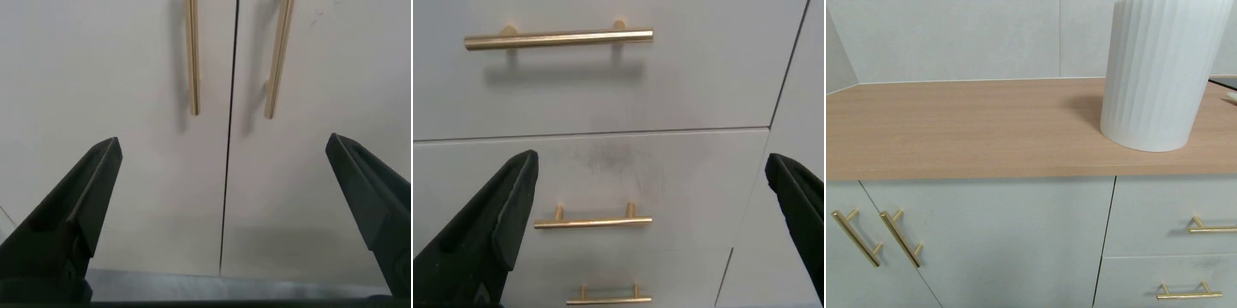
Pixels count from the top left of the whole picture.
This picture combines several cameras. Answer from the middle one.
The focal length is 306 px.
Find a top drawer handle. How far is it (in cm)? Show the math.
Pixel: (559, 39)
Opposite edges: (464, 39), (652, 30)
Span in pixels = √((652 - 464)² + (39 - 30)²) = 188 px
Physical span ≈ 13.0 cm
Depth = focal length × physical span / span in pixels = 306 × 13.0 / 188 = 21.2 cm
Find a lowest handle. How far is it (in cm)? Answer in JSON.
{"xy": [610, 300], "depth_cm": 54.0}
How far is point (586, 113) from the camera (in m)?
0.284
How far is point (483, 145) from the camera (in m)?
0.305
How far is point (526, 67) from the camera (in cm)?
25.1
